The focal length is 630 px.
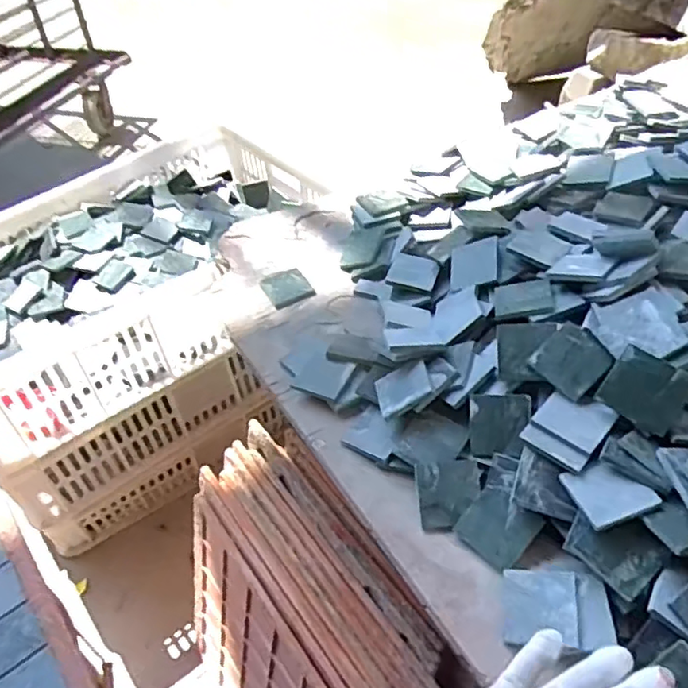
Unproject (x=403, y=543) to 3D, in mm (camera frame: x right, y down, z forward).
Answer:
(47, 156, 492)

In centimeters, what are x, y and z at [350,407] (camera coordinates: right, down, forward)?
(0.6, 5.8, 57.2)

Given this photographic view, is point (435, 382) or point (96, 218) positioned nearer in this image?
point (435, 382)

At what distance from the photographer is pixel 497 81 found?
207.9 cm

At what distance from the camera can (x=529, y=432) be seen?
47.9 centimetres

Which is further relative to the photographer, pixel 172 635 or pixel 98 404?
pixel 172 635

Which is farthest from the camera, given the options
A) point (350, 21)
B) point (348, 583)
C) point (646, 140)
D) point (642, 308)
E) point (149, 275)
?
point (350, 21)

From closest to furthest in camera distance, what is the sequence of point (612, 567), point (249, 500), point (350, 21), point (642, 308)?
point (612, 567)
point (642, 308)
point (249, 500)
point (350, 21)

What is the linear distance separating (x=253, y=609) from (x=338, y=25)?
2.12 m

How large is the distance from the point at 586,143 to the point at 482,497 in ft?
1.61

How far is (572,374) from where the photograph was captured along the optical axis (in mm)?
493

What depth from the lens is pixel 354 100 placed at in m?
2.17

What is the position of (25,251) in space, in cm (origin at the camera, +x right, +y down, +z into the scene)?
(-44.5, -12.9, 87.4)

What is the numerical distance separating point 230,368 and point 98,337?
226 mm

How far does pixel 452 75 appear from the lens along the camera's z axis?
213.7 centimetres

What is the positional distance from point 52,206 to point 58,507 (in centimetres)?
43.8

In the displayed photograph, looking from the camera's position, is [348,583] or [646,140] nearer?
[348,583]

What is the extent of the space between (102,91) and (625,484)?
5.251 ft

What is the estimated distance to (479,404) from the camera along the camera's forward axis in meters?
0.52

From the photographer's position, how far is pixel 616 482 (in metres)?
0.45

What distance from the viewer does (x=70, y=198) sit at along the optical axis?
3.170 feet

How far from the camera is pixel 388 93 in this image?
213.3cm

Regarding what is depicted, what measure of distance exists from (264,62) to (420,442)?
187.6 cm
